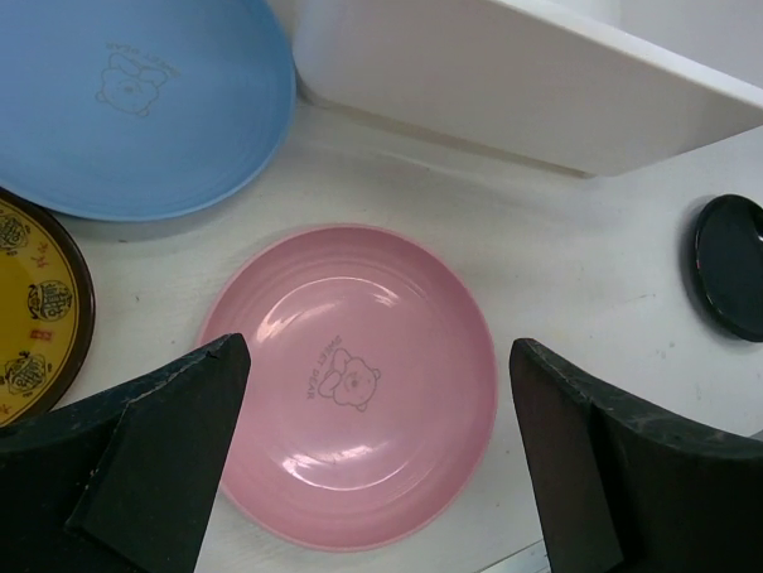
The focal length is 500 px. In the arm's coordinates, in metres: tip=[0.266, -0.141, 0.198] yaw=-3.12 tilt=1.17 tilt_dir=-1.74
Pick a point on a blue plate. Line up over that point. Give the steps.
Blue plate: pixel (146, 95)
Going straight down, the gripper lands at: (269, 383)
Error right in the picture ≈ -0.089 m
Error up in the picture ≈ 0.174 m
Picture right, in the arm's axes = (cos(yaw), sin(yaw)) = (cos(-3.12), sin(-3.12)) = (-1.000, -0.022)
Picture up, in the arm's axes = (-sin(yaw), cos(yaw)) = (0.022, -1.000)
Move = error right · picture right + error up · picture up = -0.089 · (-1.000, -0.022) + 0.174 · (0.022, -1.000) = (0.093, -0.172) m
Target = tip + move = (0.266, -0.141) + (0.093, -0.172) = (0.359, -0.313) m
Distance to move = √(0.093² + (-0.172)²) = 0.196 m
Already lined up (within 0.02 m)? 0.196 ≥ 0.02, so no
